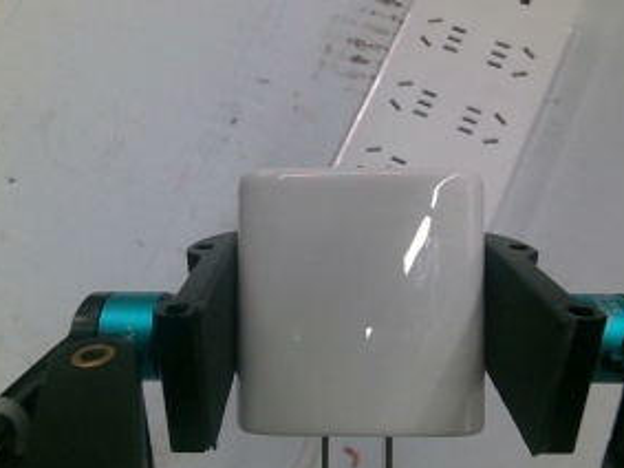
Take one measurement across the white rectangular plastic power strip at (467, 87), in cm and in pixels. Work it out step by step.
Real span ≈ 8.5 cm
Edges: (388, 53), (534, 116)
Span in the image = √((534 - 388)² + (116 - 53)²) = 159 px
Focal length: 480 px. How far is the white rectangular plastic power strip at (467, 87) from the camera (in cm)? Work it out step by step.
Distance from the camera = focal length · real span / span in the image = 480 · 8.5 / 159 = 25.7 cm
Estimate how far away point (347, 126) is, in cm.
28.8
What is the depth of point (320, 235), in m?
0.095
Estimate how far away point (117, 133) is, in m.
0.302
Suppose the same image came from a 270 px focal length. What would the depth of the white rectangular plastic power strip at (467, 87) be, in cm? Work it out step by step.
Distance from the camera = focal length · real span / span in the image = 270 · 8.5 / 159 = 14.4 cm
